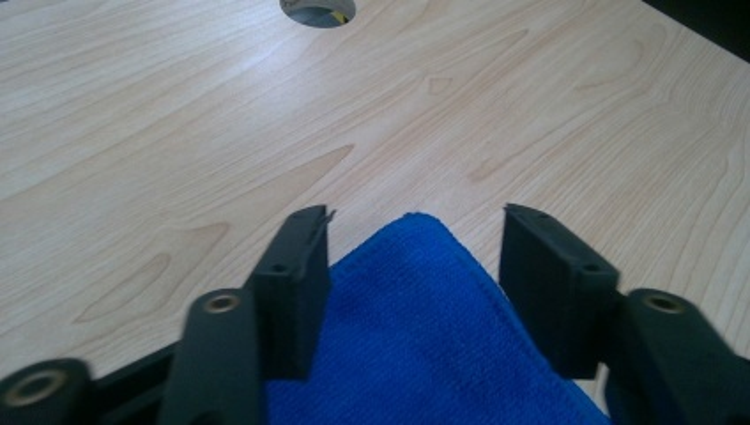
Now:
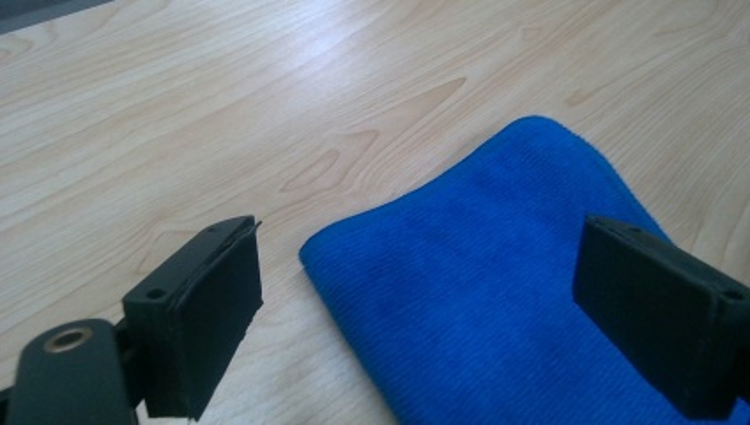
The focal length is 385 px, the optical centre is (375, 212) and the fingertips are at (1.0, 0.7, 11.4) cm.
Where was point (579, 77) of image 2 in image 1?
[489, 142]
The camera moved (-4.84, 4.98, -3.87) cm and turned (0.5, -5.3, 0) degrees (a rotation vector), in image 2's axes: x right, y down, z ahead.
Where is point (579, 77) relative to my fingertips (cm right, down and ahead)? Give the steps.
In image 1: (489, 142)
Lens distortion: small
Without the rotation = (489, 142) rotated by (-0.5, 5.3, 0) degrees = (529, 143)
Shift in y = 143 - 77 = 66 px
Pixels from centre = 143 - 212 = -69 px
Depth = (focal length * move down - pixels from centre * move ahead) / shift = (385 * 4.98 - (-69) * (-3.87)) / 66 = (1917.3 - 267.03) / 66 = 1650.27 / 66 = 25.0 cm
Right of the camera ~ 13.4 cm
Down from the camera ~ -8.9 cm
Offset = (right, down, depth) - fingertips = (13.4, -8.9, 25.0) - (1.0, 0.7, 11.4) = (12.4, -9.6, 13.6) cm
Between the fingers? no
